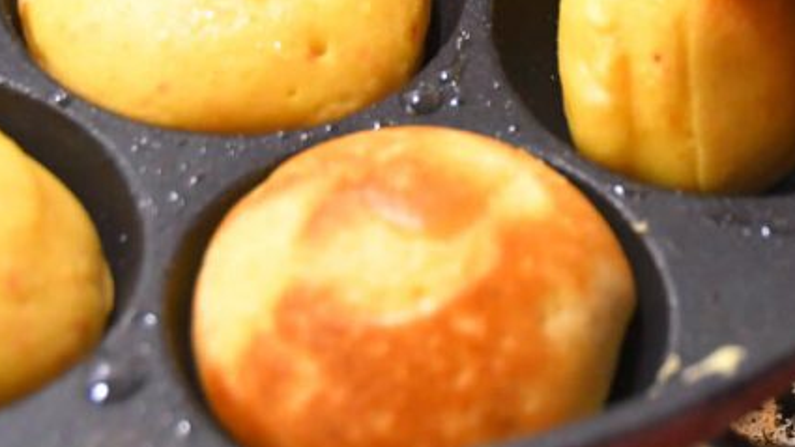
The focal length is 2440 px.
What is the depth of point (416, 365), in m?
0.258
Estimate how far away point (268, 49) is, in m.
0.296
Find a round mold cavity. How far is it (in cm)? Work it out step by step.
Location: (616, 217)
Edges: (163, 283), (674, 302)
Size in the image = sqrt((674 - 163)^2 + (302 - 283)^2) = 511 px
Physical size ≈ 5.8 cm
Distance = focal length * physical size / size in the image = 2440 * 5.8 / 511 = 27.7 cm
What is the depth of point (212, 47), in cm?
29.5
